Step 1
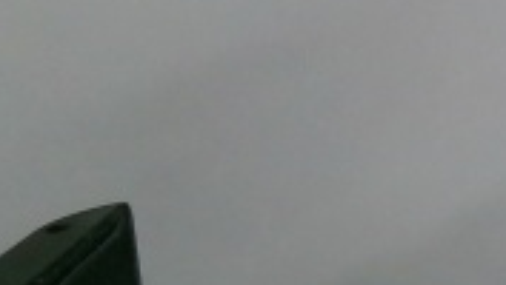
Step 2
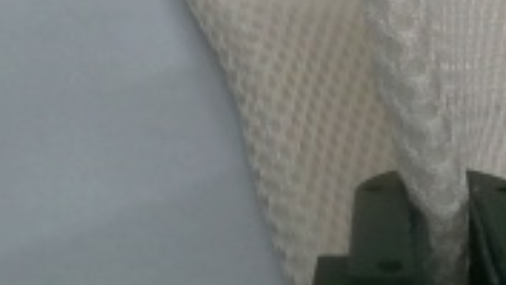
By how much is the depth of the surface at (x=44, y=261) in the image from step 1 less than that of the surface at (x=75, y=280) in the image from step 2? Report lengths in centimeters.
5.3 centimetres

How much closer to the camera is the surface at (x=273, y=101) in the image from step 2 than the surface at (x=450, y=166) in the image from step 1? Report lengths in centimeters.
2.5 centimetres

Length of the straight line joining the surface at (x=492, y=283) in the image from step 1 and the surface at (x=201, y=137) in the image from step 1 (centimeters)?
About 8.4 centimetres

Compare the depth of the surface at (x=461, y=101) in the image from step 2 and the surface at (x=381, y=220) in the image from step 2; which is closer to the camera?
The surface at (x=381, y=220) in the image from step 2

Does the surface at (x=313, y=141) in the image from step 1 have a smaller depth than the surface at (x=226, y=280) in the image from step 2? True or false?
False

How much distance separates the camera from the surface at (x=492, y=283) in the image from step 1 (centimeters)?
About 14.3 centimetres

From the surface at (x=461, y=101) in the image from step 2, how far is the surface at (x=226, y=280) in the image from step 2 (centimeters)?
About 7.0 centimetres

